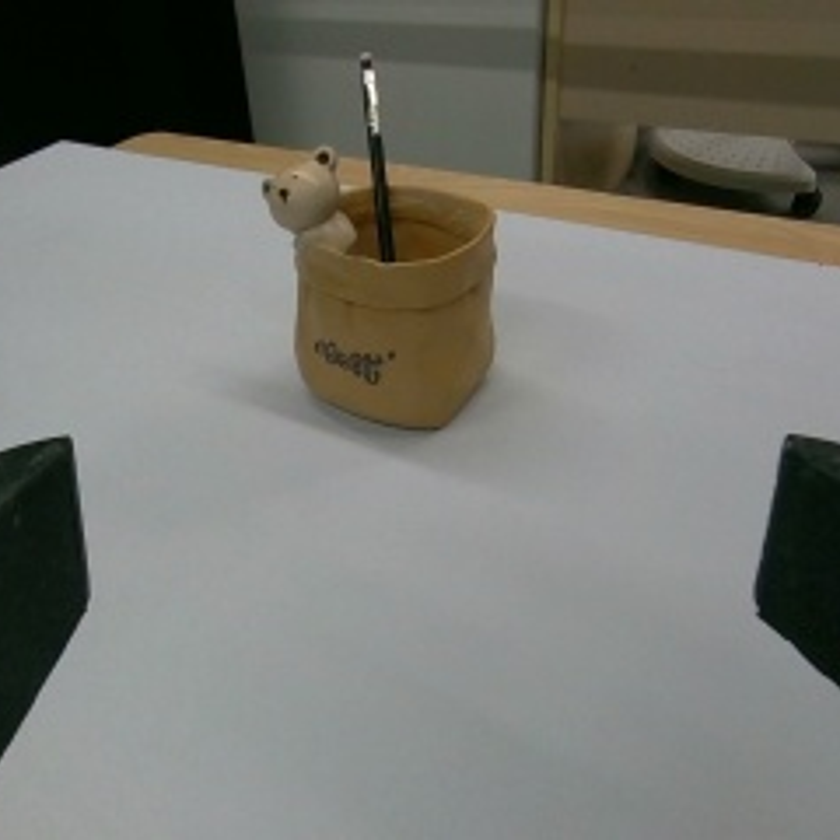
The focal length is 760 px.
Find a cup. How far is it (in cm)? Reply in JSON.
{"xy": [393, 316], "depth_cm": 27.8}
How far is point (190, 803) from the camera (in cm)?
20.1
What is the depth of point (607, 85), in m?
1.40
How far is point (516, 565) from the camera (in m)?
0.25
